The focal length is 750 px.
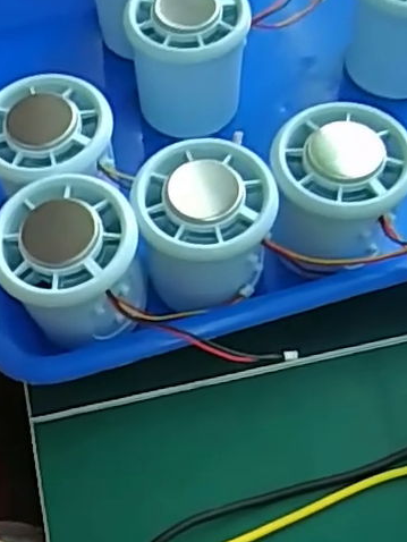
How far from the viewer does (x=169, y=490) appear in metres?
0.320

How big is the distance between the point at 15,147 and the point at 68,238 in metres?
0.055

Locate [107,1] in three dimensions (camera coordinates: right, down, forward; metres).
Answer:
(-0.047, -0.131, 0.379)

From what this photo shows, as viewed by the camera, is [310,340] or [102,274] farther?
[310,340]

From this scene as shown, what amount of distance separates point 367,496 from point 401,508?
0.047ft

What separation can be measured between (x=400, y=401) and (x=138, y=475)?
0.118 metres

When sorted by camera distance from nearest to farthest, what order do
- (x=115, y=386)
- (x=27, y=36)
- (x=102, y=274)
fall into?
(x=102, y=274) < (x=115, y=386) < (x=27, y=36)

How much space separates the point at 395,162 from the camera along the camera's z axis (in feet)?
0.994

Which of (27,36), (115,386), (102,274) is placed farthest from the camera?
(27,36)

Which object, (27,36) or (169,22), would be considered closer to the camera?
(169,22)

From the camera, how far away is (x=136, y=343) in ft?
0.967

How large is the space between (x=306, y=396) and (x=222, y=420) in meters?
0.038

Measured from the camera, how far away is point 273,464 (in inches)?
12.75

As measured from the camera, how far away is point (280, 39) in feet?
1.396

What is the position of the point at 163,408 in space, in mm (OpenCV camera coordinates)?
(-17, 59, 316)

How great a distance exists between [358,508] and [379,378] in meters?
0.060

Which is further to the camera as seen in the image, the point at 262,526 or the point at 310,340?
the point at 310,340

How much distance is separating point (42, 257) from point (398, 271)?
0.142 meters

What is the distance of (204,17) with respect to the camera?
1.125 ft

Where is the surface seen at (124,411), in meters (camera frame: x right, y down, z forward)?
(-0.034, 0.059, 0.314)

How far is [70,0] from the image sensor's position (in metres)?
0.426

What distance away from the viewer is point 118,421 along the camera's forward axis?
0.314m

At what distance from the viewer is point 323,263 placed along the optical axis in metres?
0.311
